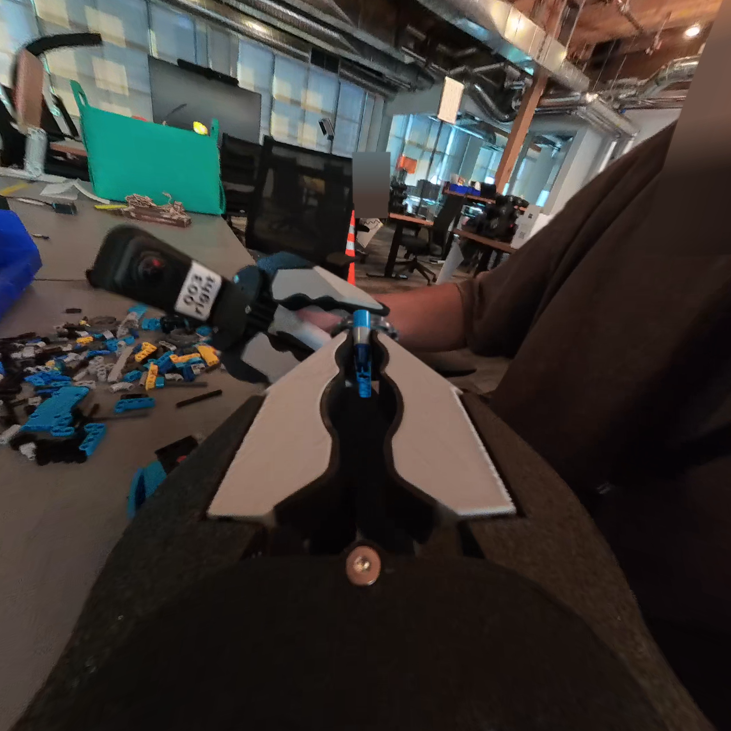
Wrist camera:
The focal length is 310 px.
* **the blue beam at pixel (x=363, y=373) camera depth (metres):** 0.139
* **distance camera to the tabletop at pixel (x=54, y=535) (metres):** 0.213
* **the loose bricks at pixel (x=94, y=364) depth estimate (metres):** 0.350
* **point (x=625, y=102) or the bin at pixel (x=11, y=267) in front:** bin at pixel (x=11, y=267)
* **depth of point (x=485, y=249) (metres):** 2.520
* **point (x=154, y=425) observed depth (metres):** 0.307
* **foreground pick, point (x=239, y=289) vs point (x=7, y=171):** point (x=239, y=289)
